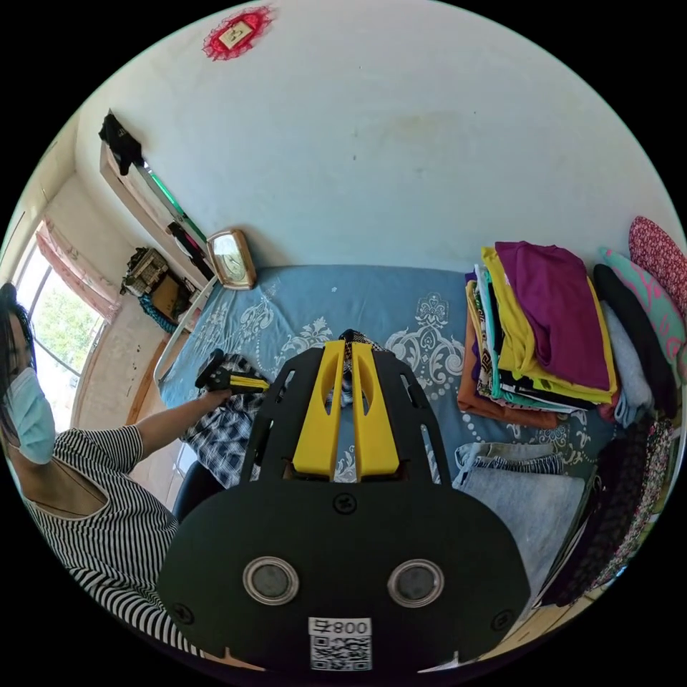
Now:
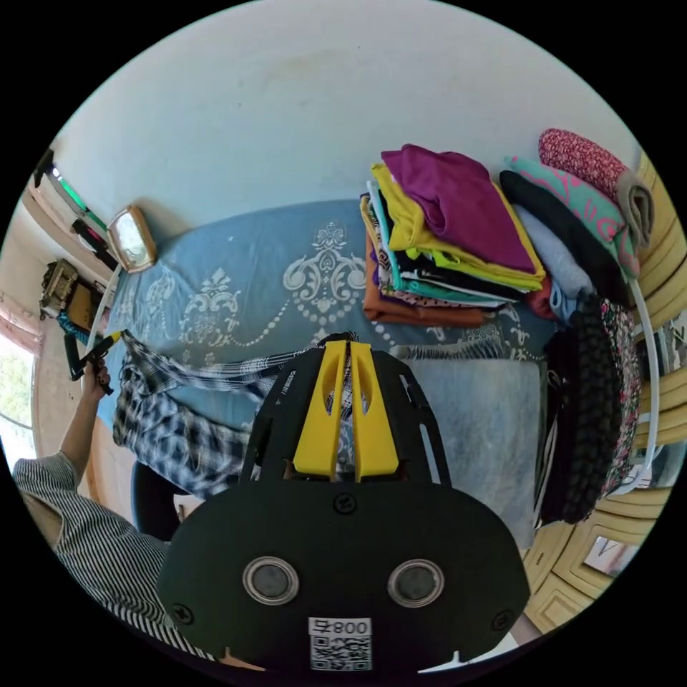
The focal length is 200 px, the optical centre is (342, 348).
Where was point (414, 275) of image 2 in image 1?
[512, 389]
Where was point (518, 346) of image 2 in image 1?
[579, 449]
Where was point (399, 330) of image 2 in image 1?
[483, 423]
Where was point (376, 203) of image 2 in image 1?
[483, 294]
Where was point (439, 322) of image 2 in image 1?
[519, 421]
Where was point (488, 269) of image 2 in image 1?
[572, 388]
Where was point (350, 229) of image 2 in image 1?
[452, 307]
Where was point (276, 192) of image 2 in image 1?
[383, 252]
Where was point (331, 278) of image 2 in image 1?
[430, 358]
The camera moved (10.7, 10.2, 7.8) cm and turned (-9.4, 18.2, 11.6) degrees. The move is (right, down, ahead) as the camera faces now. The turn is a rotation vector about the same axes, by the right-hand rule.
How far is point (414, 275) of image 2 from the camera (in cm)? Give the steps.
In image 1: (512, 389)
Lens distortion: too large to triangulate
Estimated depth ≈ 36.3 cm
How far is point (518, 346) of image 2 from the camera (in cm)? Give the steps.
In image 1: (579, 449)
Lens distortion: too large to triangulate
Estimated depth ≈ 44.3 cm
